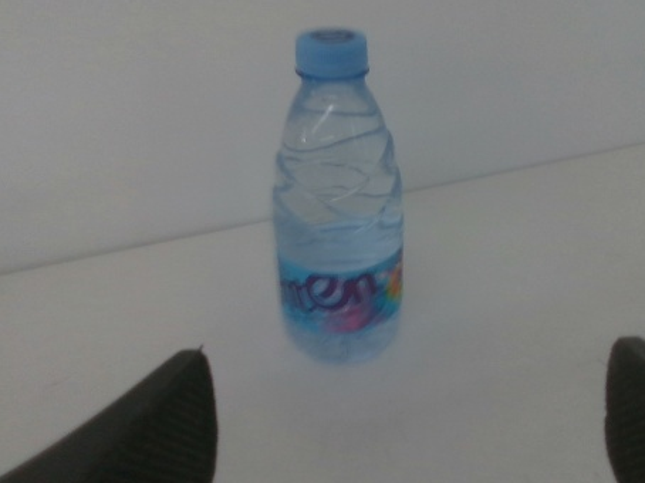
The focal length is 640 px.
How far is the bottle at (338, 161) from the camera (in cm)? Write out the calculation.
Physical size ≈ 16.5 cm
Endpoints: (338, 29), (338, 361)
Size in pixels = 361 - 29 = 332 px
Distance = focal length · physical size / size in pixels = 640 · 16.5 / 332 = 31.8 cm
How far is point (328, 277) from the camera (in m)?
0.306
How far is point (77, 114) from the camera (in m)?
0.383
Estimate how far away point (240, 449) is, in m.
0.295
